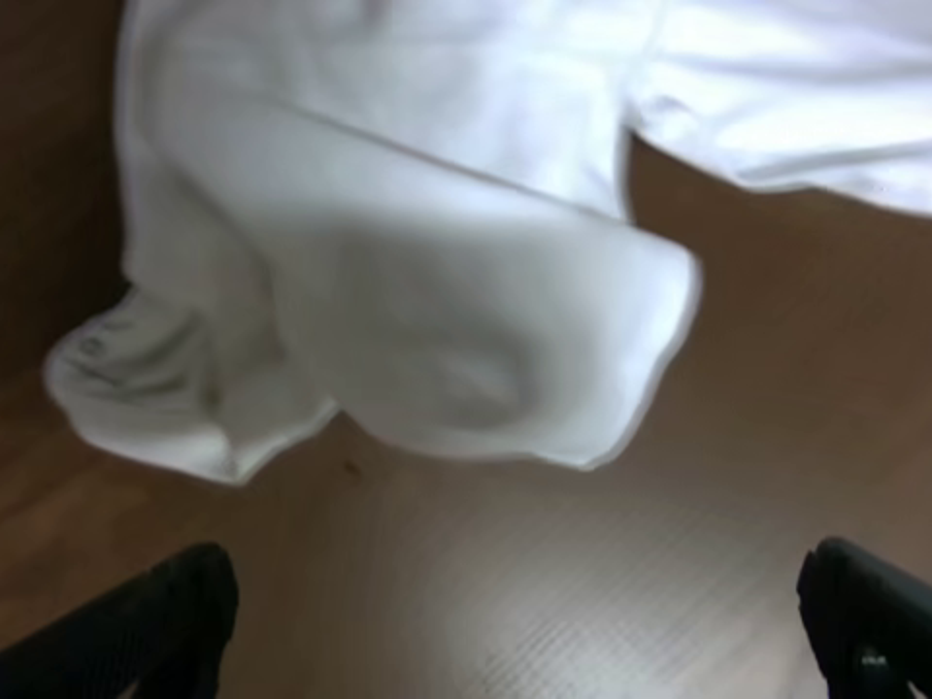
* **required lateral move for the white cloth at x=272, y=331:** Left.
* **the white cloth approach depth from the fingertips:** 10.7 cm.
